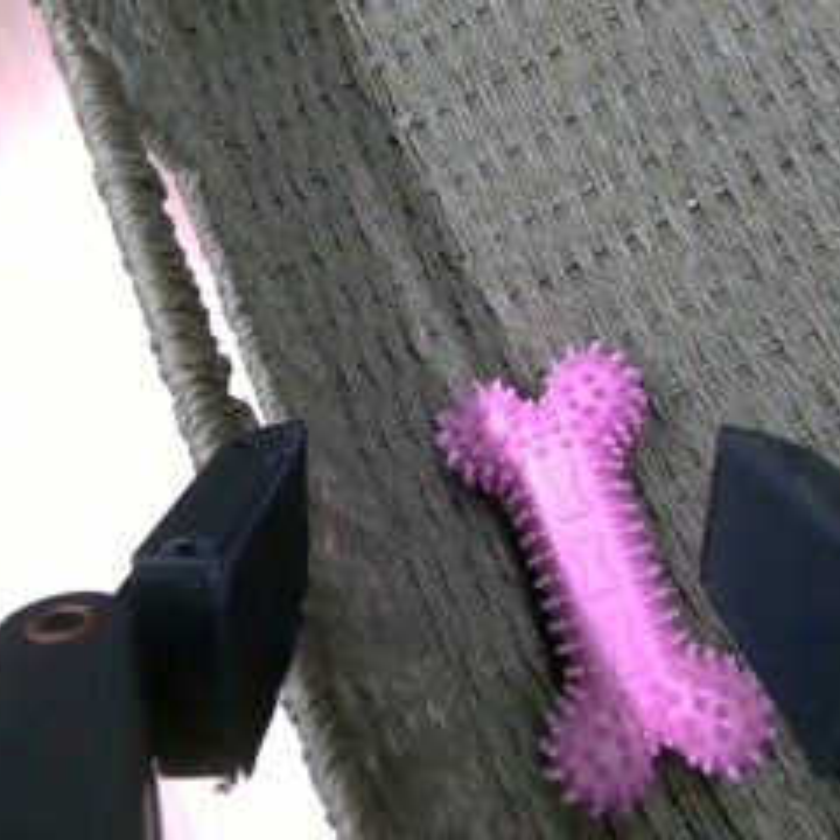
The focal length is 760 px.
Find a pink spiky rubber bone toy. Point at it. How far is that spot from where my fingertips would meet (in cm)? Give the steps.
Where the fingertips would meet: pixel (493, 464), depth ≈ 11.2 cm
Pink spiky rubber bone toy: pixel (659, 691), depth ≈ 18.4 cm
Ahead = object depth − fingertip depth = 18.4 − 11.2 = 7.2 cm
Right of the fingertips ≈ 4.6 cm
Down from the fingertips ≈ 5.9 cm
Distance = √(ahead² + right² + down²) = √(7.2² + 4.6² + 5.9²) = 10.4 cm
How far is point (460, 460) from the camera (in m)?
0.21
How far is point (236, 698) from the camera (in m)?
0.07
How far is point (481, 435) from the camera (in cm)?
20.4
